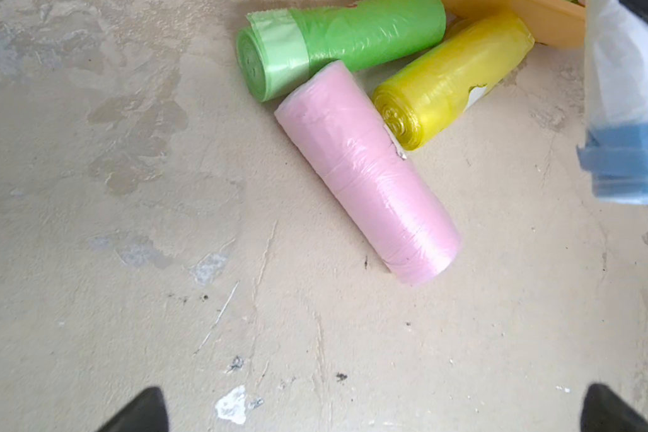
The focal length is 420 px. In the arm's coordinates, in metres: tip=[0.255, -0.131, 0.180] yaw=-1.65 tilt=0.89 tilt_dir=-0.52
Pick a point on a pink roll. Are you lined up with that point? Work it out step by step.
Pink roll: at (328, 116)
Where the gripper would land if it went straight down: (239, 347)
Gap right in the picture ≈ 0.030 m
Gap up in the picture ≈ 0.116 m
Picture right, in the arm's axes = (cos(yaw), sin(yaw)) = (cos(-1.65), sin(-1.65)) = (-0.079, -0.997)
Picture up, in the arm's axes = (-sin(yaw), cos(yaw)) = (0.997, -0.079)
Move = gap right × picture right + gap up × picture up = 0.030 × (-0.079, -0.997) + 0.116 × (0.997, -0.079) = (0.113, -0.039) m
Goal = tip + move = (0.255, -0.131) + (0.113, -0.039) = (0.368, -0.170) m
Length of the move = √(0.113² + (-0.039)²) = 0.120 m
Lined up (within 0.02 m)? 0.120 ≥ 0.02, so no
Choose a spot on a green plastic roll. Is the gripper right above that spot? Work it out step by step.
Green plastic roll: at (290, 43)
Where the gripper would land if it went straight down: (239, 347)
Gap right in the picture ≈ 0.006 m
Gap up in the picture ≈ 0.156 m
Picture right, in the arm's axes = (cos(yaw), sin(yaw)) = (cos(-1.65), sin(-1.65)) = (-0.079, -0.997)
Picture up, in the arm's axes = (-sin(yaw), cos(yaw)) = (0.997, -0.079)
Move = gap right × picture right + gap up × picture up = 0.006 × (-0.079, -0.997) + 0.156 × (0.997, -0.079) = (0.155, -0.018) m
Goal = tip + move = (0.255, -0.131) + (0.155, -0.018) = (0.410, -0.149) m
Length of the move = √(0.155² + (-0.018)²) = 0.156 m
Lined up (within 0.02 m)? 0.156 ≥ 0.02, so no
